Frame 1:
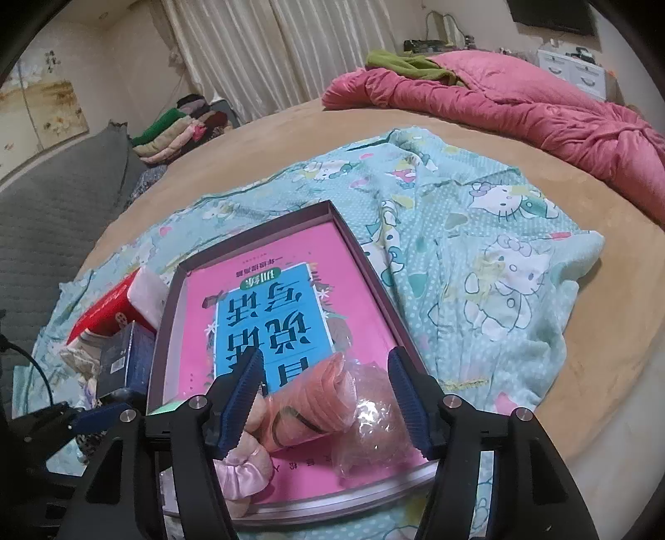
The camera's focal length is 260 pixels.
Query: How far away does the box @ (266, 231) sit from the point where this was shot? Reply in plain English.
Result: The distance from the camera to the box @ (266, 231) is 31.1 cm.
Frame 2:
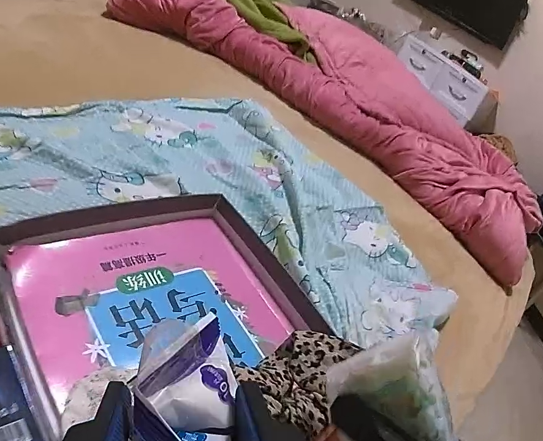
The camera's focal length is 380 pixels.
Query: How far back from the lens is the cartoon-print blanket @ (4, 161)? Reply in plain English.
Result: Relative to the camera, the cartoon-print blanket @ (4, 161) sits at a depth of 33.1 cm.
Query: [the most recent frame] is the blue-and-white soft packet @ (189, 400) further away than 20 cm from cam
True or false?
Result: false
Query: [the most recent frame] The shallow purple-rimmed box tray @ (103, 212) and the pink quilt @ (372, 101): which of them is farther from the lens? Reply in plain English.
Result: When the shallow purple-rimmed box tray @ (103, 212) and the pink quilt @ (372, 101) are compared by camera distance, the farther is the pink quilt.
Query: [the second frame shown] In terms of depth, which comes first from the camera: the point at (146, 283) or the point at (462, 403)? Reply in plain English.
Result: When the point at (146, 283) and the point at (462, 403) are compared by distance to the camera, the closer is the point at (146, 283).
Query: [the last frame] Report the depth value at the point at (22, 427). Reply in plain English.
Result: The point at (22, 427) has a depth from the camera of 11.9 cm.
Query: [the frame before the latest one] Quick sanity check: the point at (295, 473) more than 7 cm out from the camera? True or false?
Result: true
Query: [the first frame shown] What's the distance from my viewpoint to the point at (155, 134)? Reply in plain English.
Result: The point at (155, 134) sits 131.0 cm from the camera.
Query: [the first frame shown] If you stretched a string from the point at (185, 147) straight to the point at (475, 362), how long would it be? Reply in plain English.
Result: Measured in 3D, the distance from the point at (185, 147) to the point at (475, 362) is 200.6 cm.
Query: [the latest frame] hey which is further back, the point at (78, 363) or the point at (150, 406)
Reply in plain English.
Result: Between the point at (78, 363) and the point at (150, 406), the object deeper in the scene is the point at (78, 363).
